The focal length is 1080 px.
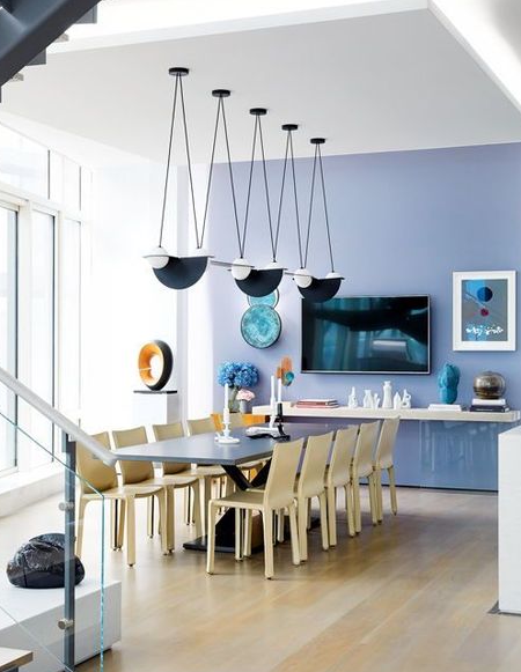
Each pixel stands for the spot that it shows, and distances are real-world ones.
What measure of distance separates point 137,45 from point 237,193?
4899 mm

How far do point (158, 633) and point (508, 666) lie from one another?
1728 mm

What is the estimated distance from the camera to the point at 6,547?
411 cm

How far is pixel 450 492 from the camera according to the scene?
1024cm

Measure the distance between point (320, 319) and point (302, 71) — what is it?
4.16 metres

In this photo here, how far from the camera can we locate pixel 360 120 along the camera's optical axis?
8.60 m

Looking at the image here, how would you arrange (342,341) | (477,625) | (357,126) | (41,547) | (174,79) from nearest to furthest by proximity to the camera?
(41,547)
(477,625)
(174,79)
(357,126)
(342,341)

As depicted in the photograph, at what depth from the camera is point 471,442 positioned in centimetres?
1023

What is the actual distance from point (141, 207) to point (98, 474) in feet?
16.5

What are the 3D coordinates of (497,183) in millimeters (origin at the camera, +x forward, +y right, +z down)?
(10163, 2232, -1441)

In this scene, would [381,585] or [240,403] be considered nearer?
[381,585]

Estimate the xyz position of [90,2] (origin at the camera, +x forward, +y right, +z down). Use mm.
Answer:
(4053, -642, -1263)

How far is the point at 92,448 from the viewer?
11.9ft

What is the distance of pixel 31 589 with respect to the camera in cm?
402

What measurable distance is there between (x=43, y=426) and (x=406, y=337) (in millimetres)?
6498

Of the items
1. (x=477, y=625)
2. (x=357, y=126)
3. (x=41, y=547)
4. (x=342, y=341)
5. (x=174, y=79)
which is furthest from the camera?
(x=342, y=341)

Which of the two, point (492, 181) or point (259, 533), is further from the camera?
point (492, 181)

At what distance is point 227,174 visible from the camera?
1130cm

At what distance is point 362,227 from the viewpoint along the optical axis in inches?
423

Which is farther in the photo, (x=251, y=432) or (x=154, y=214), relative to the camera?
(x=154, y=214)

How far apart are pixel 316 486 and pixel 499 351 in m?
3.33

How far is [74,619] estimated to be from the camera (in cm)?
400

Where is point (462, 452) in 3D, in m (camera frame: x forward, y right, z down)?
(10.27, 1.92, 1.11)
